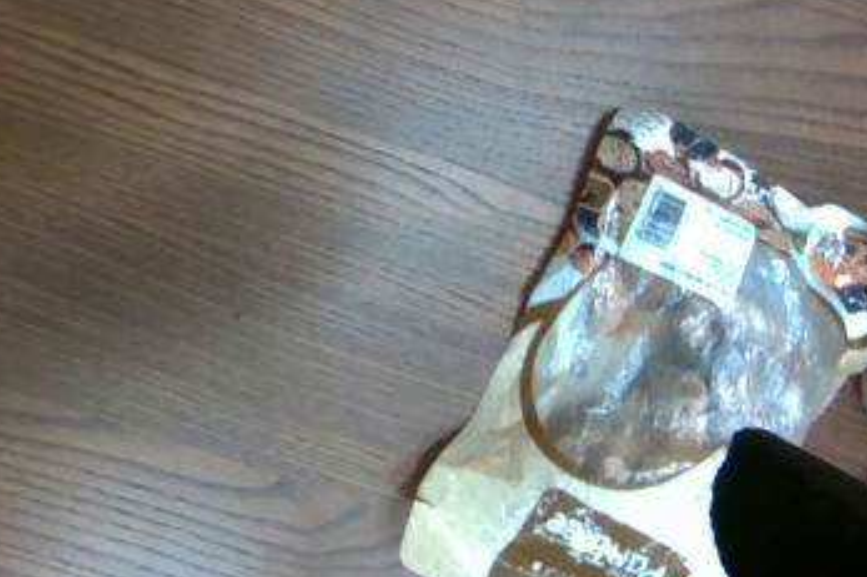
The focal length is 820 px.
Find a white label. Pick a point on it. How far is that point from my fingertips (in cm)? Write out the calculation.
Where the fingertips would meet: at (315, 464), depth ≈ 9.5 cm
White label: at (688, 241), depth ≈ 34.7 cm
Forward = object depth − fingertip depth = 34.7 − 9.5 = 25.2 cm
Right of the fingertips ≈ 15.7 cm
Down from the fingertips ≈ -0.6 cm
Total distance = √(forward² + right² + down²) = √(25.2² + 15.7² + (-0.6)²) = 29.7 cm
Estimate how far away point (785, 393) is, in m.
0.344
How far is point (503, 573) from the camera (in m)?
0.354
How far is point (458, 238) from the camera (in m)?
0.373
